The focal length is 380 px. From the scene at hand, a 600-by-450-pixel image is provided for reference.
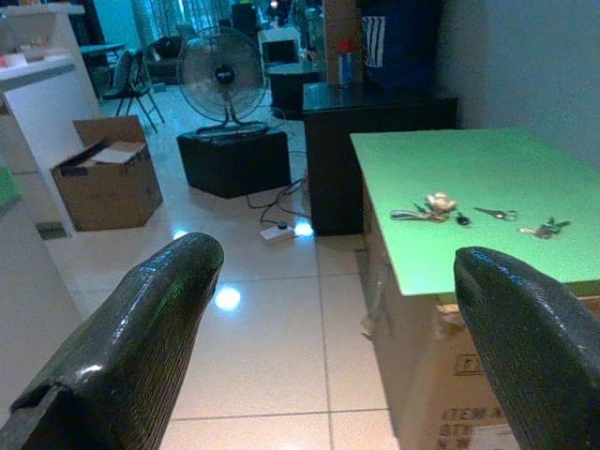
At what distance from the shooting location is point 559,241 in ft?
1.806

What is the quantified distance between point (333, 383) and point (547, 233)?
0.621 meters

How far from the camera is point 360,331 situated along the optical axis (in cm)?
109.8

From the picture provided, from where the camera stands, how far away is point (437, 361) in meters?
0.542

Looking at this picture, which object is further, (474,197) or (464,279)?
(474,197)

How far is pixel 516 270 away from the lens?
8.0 centimetres

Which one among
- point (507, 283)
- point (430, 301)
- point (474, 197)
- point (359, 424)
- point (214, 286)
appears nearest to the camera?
point (507, 283)

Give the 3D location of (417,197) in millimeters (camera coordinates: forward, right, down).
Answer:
(685, 206, -48)

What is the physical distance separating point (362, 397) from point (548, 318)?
95.1 cm

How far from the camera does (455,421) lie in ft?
2.040

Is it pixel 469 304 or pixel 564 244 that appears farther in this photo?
pixel 564 244

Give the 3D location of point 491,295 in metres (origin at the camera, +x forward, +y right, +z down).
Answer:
(0.084, 0.042, 0.016)

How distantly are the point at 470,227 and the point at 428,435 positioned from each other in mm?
359

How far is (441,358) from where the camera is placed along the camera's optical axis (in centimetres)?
53.6

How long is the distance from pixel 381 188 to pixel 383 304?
0.291 m

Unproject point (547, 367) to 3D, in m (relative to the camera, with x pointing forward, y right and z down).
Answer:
(0.067, 0.043, 0.025)

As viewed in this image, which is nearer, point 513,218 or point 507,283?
point 507,283

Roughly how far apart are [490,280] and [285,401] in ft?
3.084

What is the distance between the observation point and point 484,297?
87 mm

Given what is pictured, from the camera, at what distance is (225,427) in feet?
2.879

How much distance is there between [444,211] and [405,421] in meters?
0.436

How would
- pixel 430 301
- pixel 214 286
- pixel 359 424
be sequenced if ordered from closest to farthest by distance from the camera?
pixel 214 286 < pixel 430 301 < pixel 359 424

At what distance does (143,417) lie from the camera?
6.6 cm
